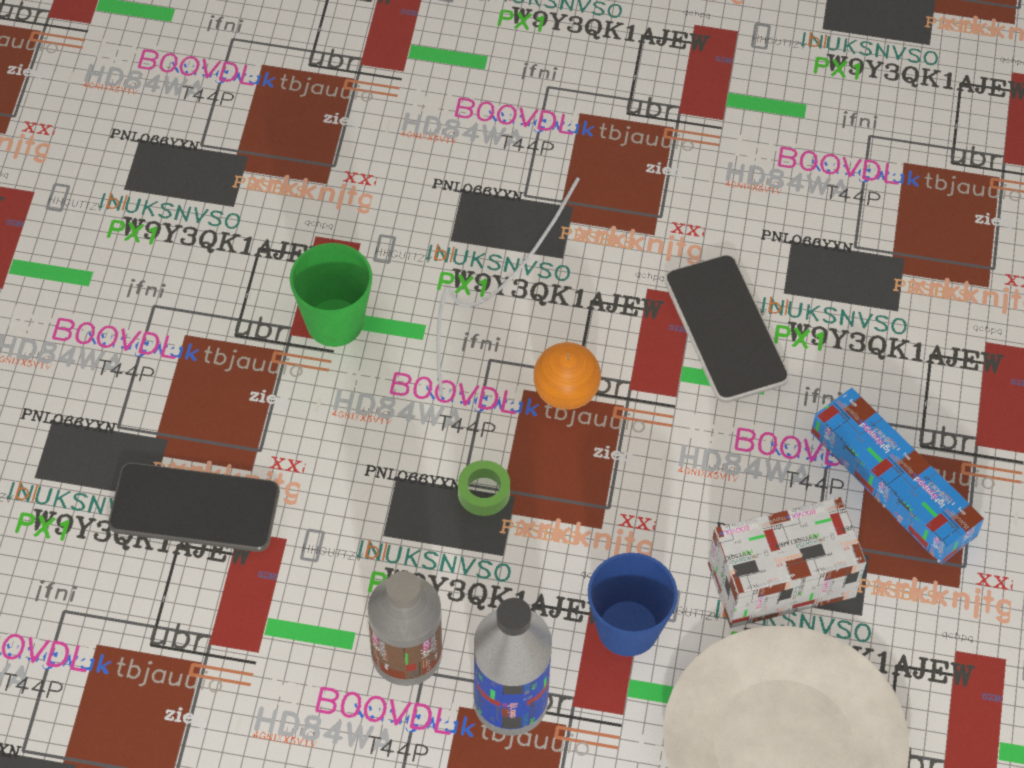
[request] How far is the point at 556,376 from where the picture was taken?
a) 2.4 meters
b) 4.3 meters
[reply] a
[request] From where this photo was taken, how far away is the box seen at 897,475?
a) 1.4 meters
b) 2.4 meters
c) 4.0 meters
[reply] b
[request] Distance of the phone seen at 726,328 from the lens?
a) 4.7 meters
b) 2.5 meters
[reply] b
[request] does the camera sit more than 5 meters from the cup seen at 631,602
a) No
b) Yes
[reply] a
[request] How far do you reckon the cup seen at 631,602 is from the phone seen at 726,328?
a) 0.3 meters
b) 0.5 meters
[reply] a
